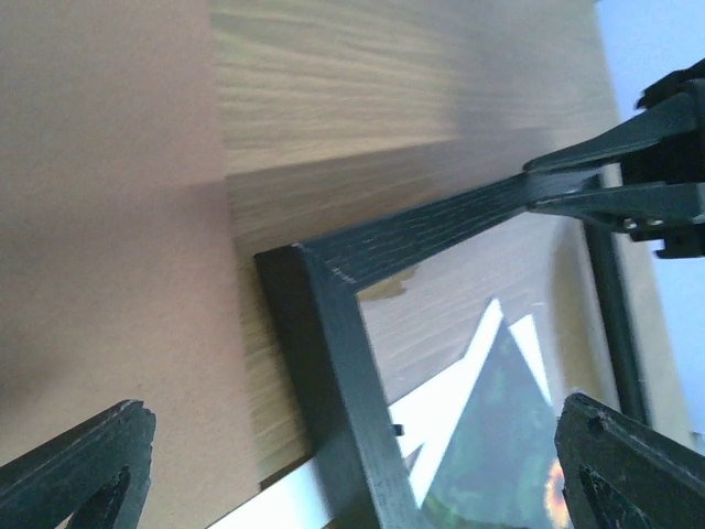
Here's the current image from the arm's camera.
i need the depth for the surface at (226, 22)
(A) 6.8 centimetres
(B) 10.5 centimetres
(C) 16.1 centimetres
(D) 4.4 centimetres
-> C
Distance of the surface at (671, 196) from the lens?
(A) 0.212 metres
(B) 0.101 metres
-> A
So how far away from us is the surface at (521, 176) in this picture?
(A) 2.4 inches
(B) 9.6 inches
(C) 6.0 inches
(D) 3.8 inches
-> B
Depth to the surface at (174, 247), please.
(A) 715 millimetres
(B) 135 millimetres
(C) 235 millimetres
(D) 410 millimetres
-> B
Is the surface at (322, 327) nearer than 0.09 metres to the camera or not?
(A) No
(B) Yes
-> A
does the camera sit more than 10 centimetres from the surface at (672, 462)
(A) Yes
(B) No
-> B
